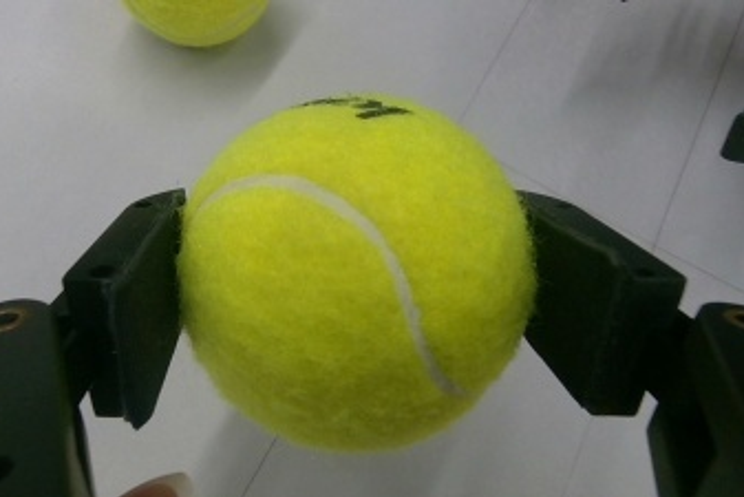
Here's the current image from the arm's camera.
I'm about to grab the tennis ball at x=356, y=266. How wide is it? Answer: 68 mm.
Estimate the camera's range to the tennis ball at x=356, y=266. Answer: 77 mm.
